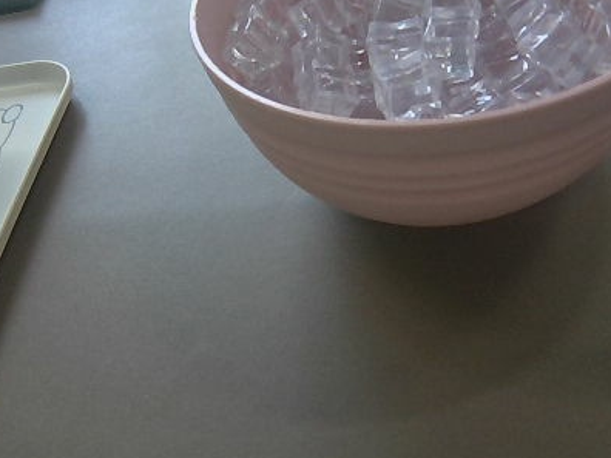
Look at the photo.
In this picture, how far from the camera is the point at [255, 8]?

~0.311 metres

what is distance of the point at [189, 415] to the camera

~0.272 metres

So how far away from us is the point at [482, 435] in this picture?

~0.247 metres

